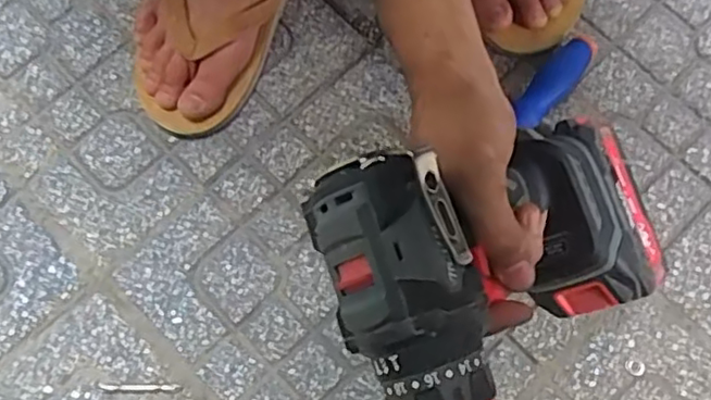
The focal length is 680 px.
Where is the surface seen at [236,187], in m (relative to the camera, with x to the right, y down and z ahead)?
(-0.097, -0.010, 0.570)

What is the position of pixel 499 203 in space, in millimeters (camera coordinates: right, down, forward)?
(67, 2, 312)

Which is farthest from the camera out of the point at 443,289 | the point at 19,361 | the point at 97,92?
the point at 97,92

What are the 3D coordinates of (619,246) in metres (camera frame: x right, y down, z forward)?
(0.157, 0.028, 0.396)

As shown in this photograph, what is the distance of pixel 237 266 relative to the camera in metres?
0.55

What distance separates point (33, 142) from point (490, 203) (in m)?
0.44

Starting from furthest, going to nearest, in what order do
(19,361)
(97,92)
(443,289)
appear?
(97,92) → (19,361) → (443,289)

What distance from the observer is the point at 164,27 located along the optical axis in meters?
0.62

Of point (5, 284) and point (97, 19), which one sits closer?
point (5, 284)

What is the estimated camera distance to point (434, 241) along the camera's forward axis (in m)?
0.28

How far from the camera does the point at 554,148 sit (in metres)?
0.39

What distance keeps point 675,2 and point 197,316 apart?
1.622ft

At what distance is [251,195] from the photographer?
0.57 meters

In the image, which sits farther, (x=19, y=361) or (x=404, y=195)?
(x=19, y=361)

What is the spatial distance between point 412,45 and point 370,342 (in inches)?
6.50

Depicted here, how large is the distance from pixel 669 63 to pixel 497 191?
362 millimetres

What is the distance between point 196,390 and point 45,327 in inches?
5.13

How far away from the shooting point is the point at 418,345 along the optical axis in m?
0.27

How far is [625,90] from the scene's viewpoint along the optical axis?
578 millimetres

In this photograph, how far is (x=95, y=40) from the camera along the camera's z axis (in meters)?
0.62

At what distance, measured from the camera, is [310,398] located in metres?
0.51

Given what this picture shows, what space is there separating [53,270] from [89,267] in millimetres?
28
